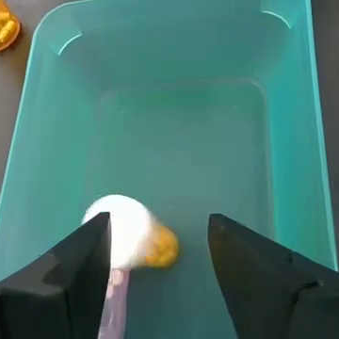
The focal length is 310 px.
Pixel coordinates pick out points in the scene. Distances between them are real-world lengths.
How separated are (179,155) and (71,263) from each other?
12.3 cm

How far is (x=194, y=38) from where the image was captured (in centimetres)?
16.3

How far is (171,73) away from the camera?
187 millimetres

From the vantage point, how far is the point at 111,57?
0.574 ft

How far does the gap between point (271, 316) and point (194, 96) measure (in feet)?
0.47

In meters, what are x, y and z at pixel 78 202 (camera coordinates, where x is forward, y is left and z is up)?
(0.176, 0.054, -0.020)

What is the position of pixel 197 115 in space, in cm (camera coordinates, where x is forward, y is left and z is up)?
(18.7, -1.7, 3.3)

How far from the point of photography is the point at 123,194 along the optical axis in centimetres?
17.9

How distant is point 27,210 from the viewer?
0.13m

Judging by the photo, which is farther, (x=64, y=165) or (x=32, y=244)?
(x=64, y=165)

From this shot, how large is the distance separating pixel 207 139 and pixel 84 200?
0.268 feet

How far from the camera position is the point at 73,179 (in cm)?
17.2

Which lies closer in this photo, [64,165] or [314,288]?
[314,288]

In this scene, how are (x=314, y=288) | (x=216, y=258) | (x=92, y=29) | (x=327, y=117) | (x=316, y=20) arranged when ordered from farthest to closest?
(x=316, y=20)
(x=327, y=117)
(x=92, y=29)
(x=216, y=258)
(x=314, y=288)

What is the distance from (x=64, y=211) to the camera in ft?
0.53

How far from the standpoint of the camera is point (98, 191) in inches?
7.15

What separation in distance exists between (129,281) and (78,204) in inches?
2.09
